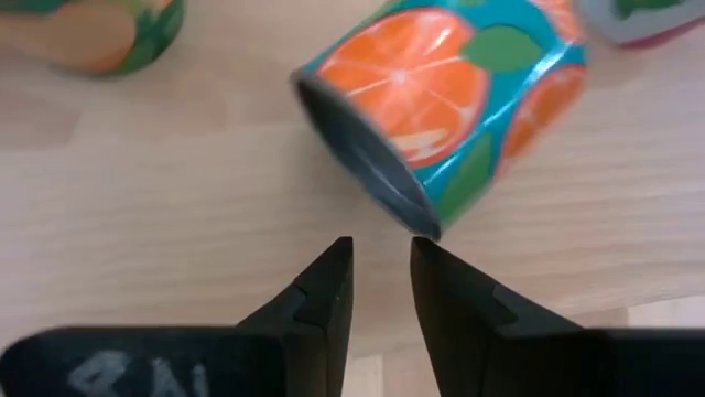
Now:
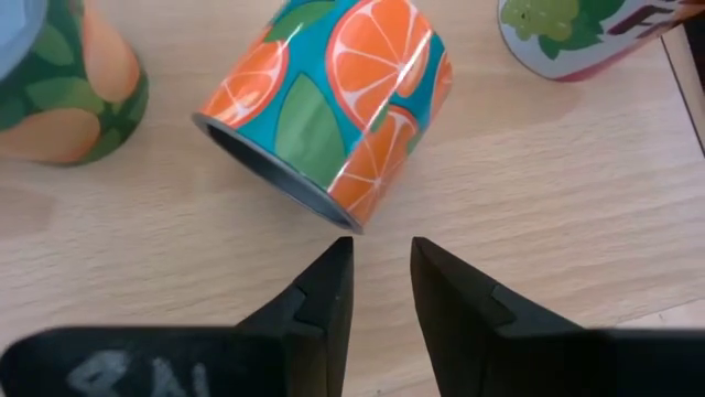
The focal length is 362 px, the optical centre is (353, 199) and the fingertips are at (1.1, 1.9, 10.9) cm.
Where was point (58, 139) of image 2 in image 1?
[93, 43]
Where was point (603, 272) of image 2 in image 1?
[636, 252]
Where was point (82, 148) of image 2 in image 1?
[114, 58]
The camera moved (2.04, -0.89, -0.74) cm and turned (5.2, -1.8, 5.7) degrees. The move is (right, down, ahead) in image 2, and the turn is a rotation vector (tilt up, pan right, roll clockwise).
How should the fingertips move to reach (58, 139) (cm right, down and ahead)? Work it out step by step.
Match in image 1: (93, 43)
Lens distortion: small
With the camera's turn undone = (93, 43) rotated by (-5.2, 1.8, -5.7) degrees = (106, 108)
Parallax in x = 106 − 58 = 48 px
Pixels from centre = 106 − 353 = -247 px
Depth = (focal length × move right − pixels from centre × move ahead) ÷ parallax = (362 × 2.04 − (-247) × (-0.74)) ÷ 48 = (738.48 − 182.78) ÷ 48 = 555.7 ÷ 48 = 11.6 cm
Right of the camera = (x − centre x) × depth ÷ focal length = (58 − 353) × 11.6 ÷ 362 = -9.5 cm
Down from the camera = (y − centre y) × depth ÷ focal length = (139 − 199) × 11.6 ÷ 362 = -1.9 cm
From the fingertips = (right, down, depth) − fingertips = (-9.5, -1.9, 11.6) − (1.1, 1.9, 10.9) = (-10.6, -3.8, 0.7) cm
Would the fingertips close on that exact spot? no
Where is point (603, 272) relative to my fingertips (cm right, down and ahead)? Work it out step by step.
Match in image 1: (636, 252)
Lens distortion: small
With the camera's turn undone = (636, 252) rotated by (-5.2, 1.8, -5.7) degrees = (665, 258)
Parallax in x = 665 − 603 = 62 px
Pixels from centre = 665 − 353 = 312 px
Depth = (focal length × move right − pixels from centre × move ahead) ÷ parallax = (362 × 2.04 − 312 × (-0.74)) ÷ 62 = (738.48 − (-230.88)) ÷ 62 = 969.36 ÷ 62 = 15.6 cm
Right of the camera = (x − centre x) × depth ÷ focal length = (603 − 353) × 15.6 ÷ 362 = 10.8 cm
Down from the camera = (y − centre y) × depth ÷ focal length = (272 − 199) × 15.6 ÷ 362 = 3.1 cm
From the fingertips = (right, down, depth) − fingertips = (10.8, 3.1, 15.6) − (1.1, 1.9, 10.9) = (9.7, 1.2, 4.7) cm
Would the fingertips close on that exact spot? no
